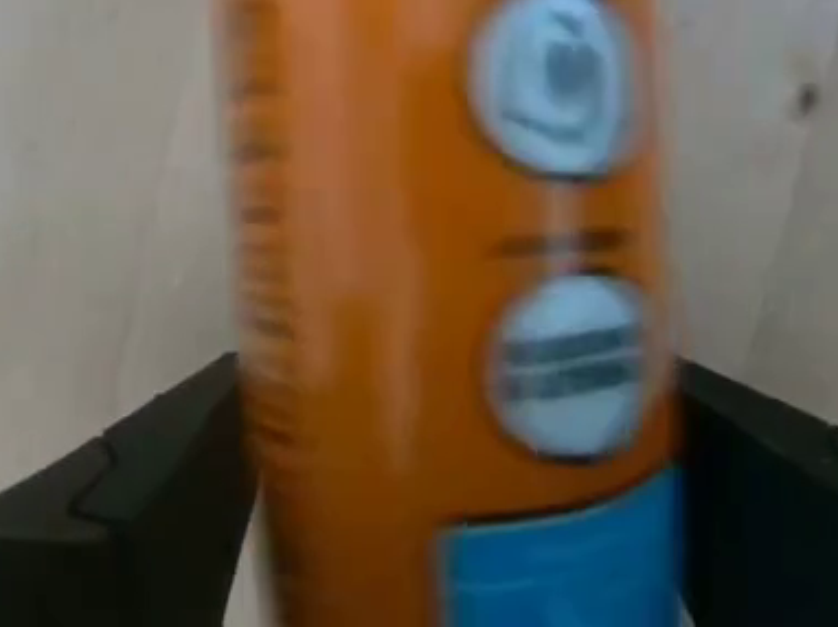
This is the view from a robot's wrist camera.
distance gripper fingertips→the orange sealant tube seen at (457,373)?

1.7 in

